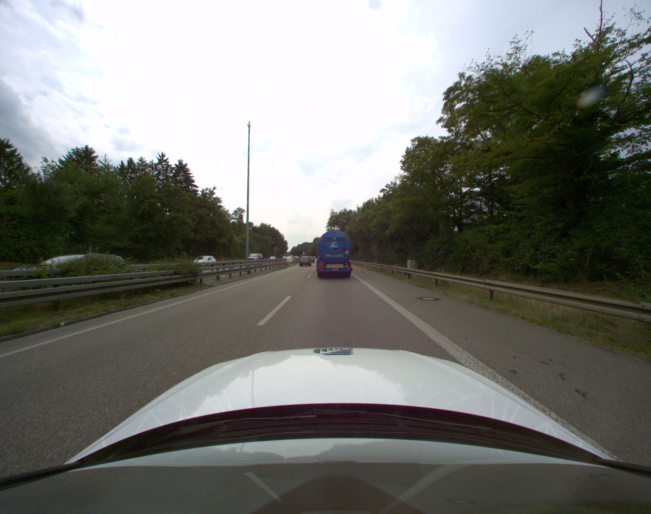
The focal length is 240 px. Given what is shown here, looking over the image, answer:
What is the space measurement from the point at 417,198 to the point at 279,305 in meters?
15.2

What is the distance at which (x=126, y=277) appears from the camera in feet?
27.3

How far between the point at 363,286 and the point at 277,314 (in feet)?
22.2

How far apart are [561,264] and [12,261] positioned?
3375cm

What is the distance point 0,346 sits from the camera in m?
4.36

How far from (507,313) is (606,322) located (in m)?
1.70

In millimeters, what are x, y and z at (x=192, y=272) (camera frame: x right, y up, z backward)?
(-6644, -821, -11777)

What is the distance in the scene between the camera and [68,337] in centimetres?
473

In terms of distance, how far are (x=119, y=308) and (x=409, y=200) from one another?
17.2 m

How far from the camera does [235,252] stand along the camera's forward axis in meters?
66.0

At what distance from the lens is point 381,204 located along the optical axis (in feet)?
98.3

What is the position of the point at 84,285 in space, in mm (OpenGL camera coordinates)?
(-7205, -879, -7150)

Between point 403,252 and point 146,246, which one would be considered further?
point 146,246

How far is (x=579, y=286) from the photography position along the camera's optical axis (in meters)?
8.37

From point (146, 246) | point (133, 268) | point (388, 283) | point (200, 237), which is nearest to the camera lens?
point (133, 268)

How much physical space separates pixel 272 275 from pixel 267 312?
1463 cm

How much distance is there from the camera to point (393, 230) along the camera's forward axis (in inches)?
925

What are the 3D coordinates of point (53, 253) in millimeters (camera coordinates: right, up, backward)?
(-23686, 162, -20845)

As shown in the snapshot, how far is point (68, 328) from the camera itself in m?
5.49

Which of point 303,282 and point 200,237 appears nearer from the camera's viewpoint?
point 303,282

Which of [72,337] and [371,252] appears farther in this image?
[371,252]

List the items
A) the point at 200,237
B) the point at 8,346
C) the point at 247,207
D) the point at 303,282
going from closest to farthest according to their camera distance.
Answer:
the point at 8,346, the point at 303,282, the point at 247,207, the point at 200,237

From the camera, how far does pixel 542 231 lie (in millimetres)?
9910
